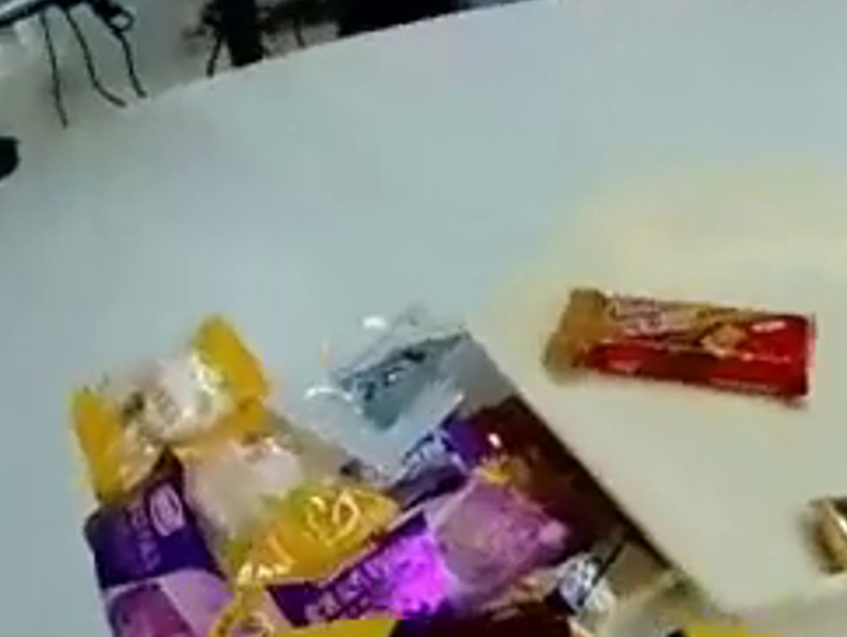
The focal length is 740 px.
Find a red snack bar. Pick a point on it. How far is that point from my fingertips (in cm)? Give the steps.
Where the fingertips would meet: at (592, 595), depth ~ 12.8 cm
Red snack bar: at (754, 351), depth ~ 22.3 cm
Forward = object depth - fingertip depth = 22.3 - 12.8 = 9.5 cm
Right of the fingertips ~ 5.8 cm
Down from the fingertips ~ -3.7 cm
Straight-line distance = sqrt(forward**2 + right**2 + down**2) = sqrt(9.5**2 + 5.8**2 + (-3.7)**2) = 11.7 cm
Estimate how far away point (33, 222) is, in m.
0.38
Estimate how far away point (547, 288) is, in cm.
24.7
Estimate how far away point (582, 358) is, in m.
0.24
